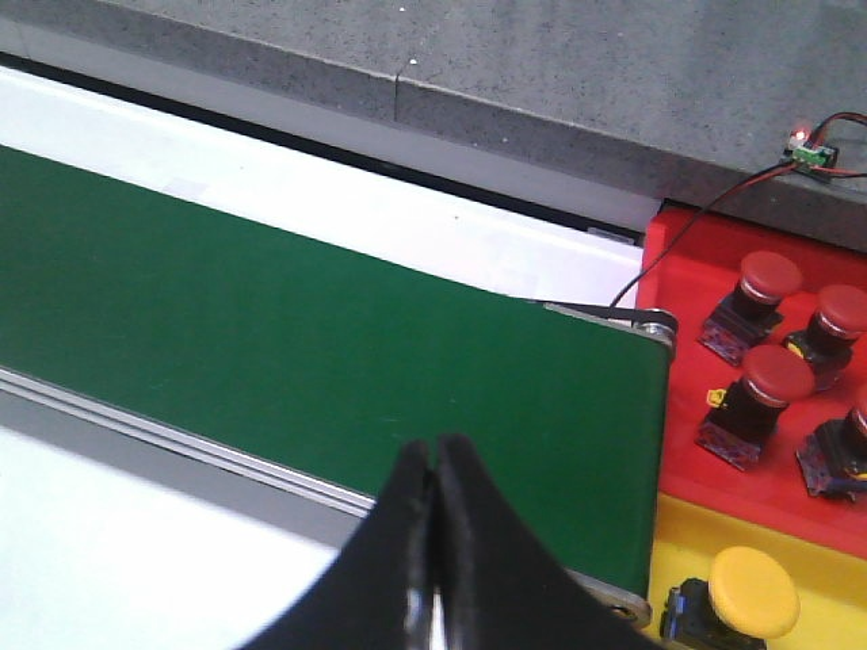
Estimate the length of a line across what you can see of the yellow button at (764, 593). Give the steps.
Real span ≈ 3.7 cm
Edge pixels: (710, 593), (797, 593)
Span in the image = 797 − 710 = 87 px
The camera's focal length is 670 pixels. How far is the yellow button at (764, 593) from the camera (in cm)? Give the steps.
Depth = focal length × real span ÷ span in the image = 670 × 3.7 ÷ 87 = 28.5 cm
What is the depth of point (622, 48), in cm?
56.7
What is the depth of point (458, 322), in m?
0.381
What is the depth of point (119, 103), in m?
0.615
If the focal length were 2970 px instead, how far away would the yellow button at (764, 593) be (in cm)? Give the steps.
Depth = focal length × real span ÷ span in the image = 2970 × 3.7 ÷ 87 = 126.3 cm
